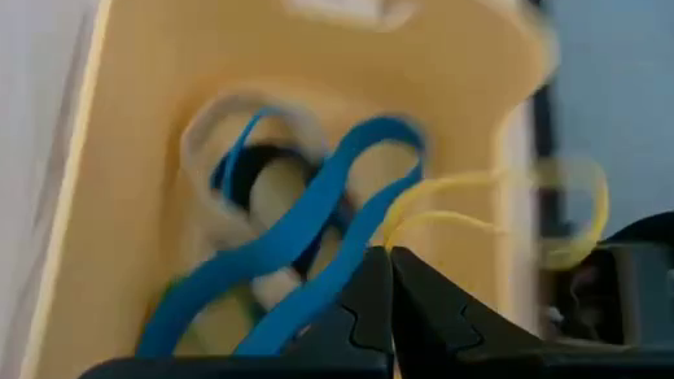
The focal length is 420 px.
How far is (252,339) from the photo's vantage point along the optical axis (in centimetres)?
14.7

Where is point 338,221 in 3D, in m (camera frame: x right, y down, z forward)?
(0.001, 0.014, 0.187)

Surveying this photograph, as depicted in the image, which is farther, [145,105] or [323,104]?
[323,104]

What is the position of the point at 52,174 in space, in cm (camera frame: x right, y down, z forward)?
(-11.7, -0.6, 17.4)

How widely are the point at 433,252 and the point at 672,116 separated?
64.53 inches

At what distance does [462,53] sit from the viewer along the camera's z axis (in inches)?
6.37

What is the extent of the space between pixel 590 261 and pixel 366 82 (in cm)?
12.8

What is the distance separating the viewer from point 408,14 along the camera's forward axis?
6.00 inches

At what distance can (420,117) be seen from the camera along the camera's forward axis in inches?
7.79

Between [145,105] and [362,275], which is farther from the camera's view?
[145,105]

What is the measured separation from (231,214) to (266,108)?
0.054m

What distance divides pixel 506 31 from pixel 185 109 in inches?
5.18

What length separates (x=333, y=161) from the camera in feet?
0.611

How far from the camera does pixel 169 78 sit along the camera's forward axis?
159 mm

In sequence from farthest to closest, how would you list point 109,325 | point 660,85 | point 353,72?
point 660,85, point 353,72, point 109,325

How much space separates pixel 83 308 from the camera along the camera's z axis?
0.114 m

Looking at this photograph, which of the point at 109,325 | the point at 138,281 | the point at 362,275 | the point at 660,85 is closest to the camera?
the point at 362,275

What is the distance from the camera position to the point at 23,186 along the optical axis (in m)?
0.171

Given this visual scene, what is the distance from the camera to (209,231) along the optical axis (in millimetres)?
174

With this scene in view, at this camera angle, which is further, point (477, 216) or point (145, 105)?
point (477, 216)

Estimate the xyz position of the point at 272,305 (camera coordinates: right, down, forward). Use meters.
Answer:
(-0.025, 0.044, 0.162)

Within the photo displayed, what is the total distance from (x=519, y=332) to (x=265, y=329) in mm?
105

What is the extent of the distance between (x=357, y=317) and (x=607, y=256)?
0.155 m
